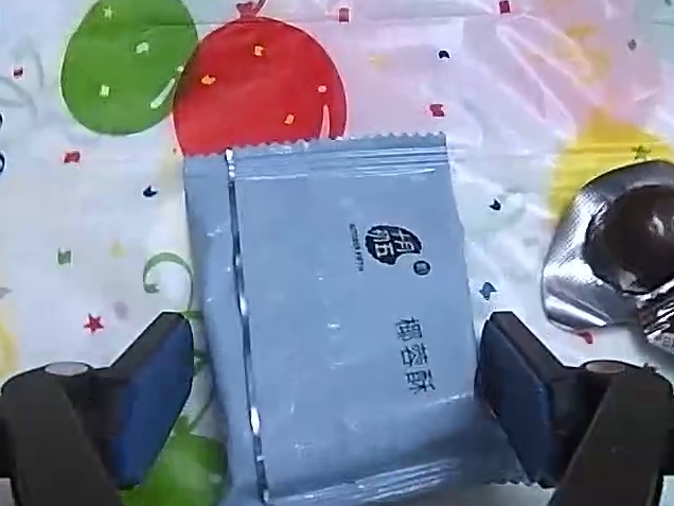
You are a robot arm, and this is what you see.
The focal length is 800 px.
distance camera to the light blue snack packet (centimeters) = 16
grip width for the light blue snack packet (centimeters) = 5
